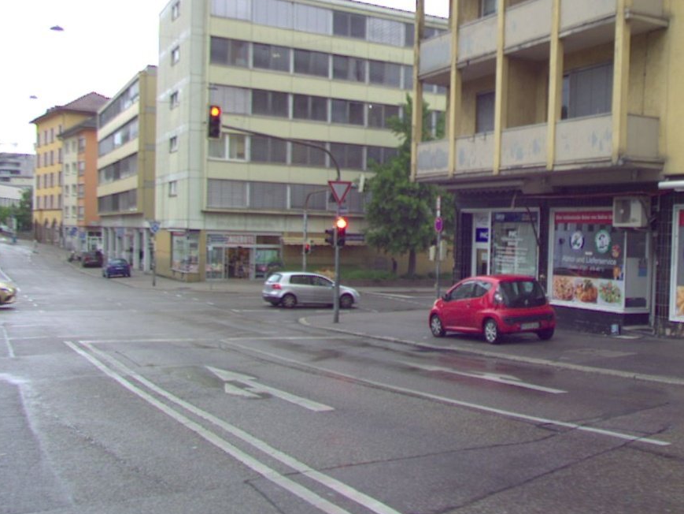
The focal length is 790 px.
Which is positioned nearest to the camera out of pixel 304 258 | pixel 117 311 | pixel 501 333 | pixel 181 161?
pixel 501 333

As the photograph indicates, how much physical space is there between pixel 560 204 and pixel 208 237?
36.2 meters

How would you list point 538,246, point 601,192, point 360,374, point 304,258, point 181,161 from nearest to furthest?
point 360,374 → point 601,192 → point 538,246 → point 304,258 → point 181,161

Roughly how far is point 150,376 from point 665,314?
1054 cm

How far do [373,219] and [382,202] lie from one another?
1.90 m

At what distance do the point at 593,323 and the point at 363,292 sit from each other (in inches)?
1214

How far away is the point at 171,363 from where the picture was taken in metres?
14.0

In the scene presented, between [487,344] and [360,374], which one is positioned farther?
[487,344]

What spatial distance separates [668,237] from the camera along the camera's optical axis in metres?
16.1

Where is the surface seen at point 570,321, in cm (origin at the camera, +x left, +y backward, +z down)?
(-563, -1884, 155)

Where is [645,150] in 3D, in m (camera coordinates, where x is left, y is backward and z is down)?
(-6.30, -15.68, -2.16)

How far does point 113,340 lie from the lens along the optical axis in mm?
18952

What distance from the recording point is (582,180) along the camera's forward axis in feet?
59.2

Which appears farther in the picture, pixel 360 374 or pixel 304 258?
pixel 304 258

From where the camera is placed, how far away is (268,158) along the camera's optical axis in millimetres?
53478

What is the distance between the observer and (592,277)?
19.7 meters

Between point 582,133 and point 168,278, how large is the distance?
45.0 metres

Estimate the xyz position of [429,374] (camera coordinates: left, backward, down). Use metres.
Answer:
(-1.44, -12.67, 1.84)

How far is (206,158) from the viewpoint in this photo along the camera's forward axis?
51825 millimetres

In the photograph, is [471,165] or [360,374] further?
[471,165]

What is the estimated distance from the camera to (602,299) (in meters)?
18.0

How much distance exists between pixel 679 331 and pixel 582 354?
2.77 metres

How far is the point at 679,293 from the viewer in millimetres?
15889
